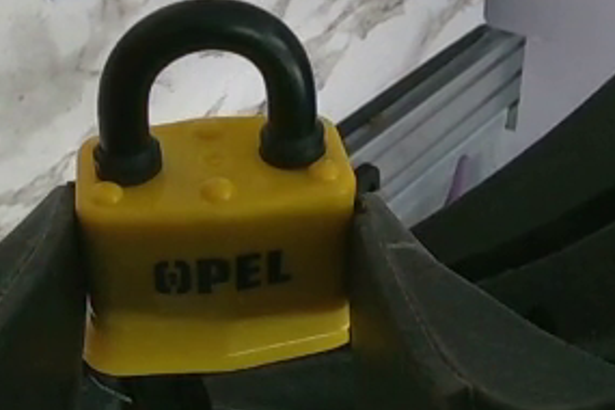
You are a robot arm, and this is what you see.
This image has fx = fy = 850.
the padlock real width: 43 millimetres.
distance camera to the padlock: 127 millimetres.
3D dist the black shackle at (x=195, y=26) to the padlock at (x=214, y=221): 29 millimetres.
